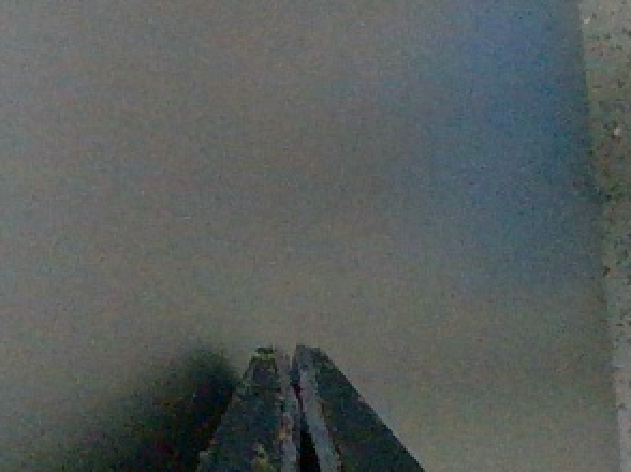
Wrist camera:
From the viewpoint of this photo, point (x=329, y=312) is 12.0 centimeters away.
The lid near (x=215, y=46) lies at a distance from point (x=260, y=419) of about 4.7 centimeters.
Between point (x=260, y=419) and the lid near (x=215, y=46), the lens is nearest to point (x=260, y=419).
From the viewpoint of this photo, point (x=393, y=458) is 8.1 centimeters away.
